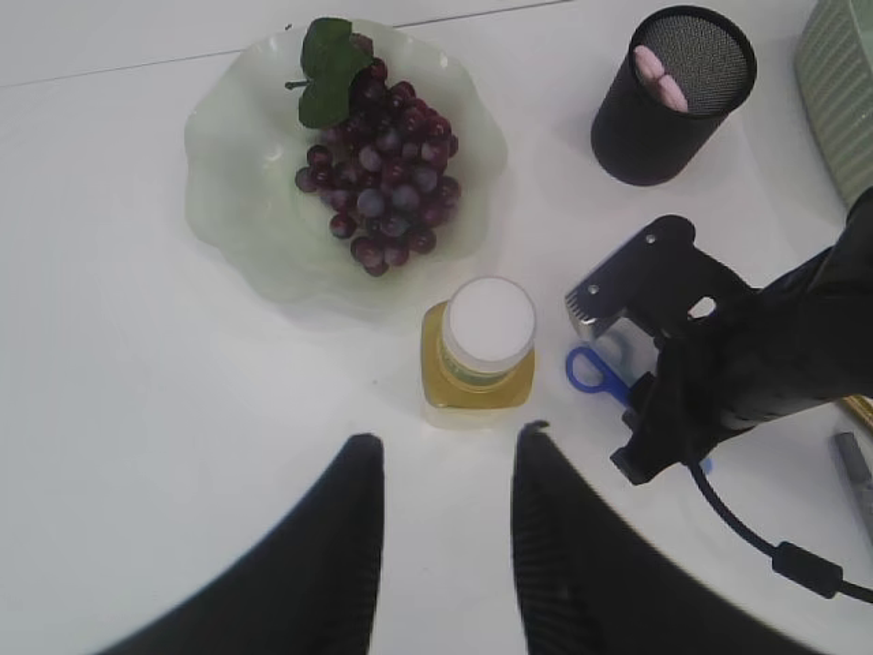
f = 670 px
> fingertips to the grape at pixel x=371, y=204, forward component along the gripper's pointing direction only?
Around 32.8 centimeters.
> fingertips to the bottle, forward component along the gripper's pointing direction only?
Around 15.5 centimeters.
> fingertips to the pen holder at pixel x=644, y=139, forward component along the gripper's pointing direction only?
Around 37.2 centimeters.
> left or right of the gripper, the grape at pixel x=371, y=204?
Left.
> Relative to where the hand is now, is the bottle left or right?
Right.
